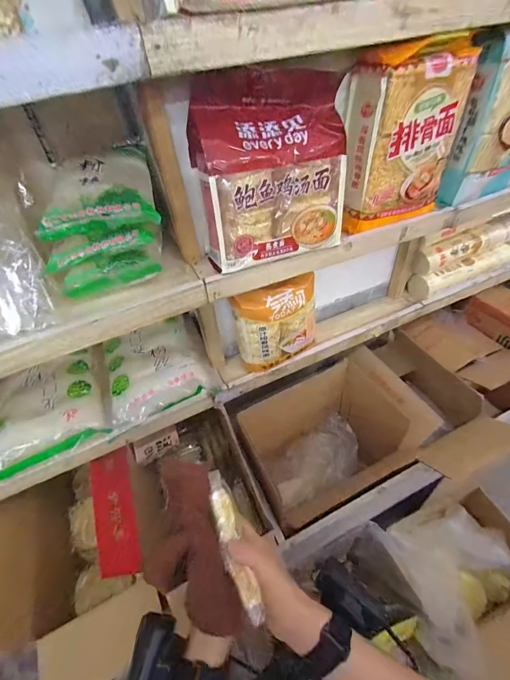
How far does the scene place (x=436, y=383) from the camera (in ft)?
2.736

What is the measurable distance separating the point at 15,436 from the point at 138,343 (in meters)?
0.271

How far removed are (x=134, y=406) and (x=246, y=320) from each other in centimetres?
27.3

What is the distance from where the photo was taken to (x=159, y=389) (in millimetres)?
611

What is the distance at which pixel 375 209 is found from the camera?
565 millimetres

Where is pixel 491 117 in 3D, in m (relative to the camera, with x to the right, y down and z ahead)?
(0.414, -0.389, 0.556)

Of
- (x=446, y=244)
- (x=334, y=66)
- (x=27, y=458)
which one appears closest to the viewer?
(x=334, y=66)

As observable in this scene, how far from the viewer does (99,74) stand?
0.307m

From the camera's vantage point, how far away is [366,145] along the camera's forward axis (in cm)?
50.0

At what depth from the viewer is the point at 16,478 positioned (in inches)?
21.90

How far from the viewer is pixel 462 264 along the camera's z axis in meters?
0.829

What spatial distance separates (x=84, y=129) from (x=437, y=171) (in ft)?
2.041

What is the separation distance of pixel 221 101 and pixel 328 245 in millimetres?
259

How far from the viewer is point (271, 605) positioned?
1.045ft

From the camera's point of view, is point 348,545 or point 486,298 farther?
point 486,298

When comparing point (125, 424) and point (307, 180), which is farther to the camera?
point (125, 424)

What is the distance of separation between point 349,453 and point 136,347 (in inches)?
22.77

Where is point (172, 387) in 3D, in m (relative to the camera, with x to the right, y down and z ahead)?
(-0.160, 0.091, 0.614)

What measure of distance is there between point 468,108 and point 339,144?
329mm

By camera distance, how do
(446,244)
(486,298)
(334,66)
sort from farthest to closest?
1. (486,298)
2. (446,244)
3. (334,66)

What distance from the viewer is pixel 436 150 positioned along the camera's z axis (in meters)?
0.533

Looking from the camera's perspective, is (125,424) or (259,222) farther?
(125,424)

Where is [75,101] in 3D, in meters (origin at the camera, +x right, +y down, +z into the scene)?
(-0.294, -0.391, 0.520)
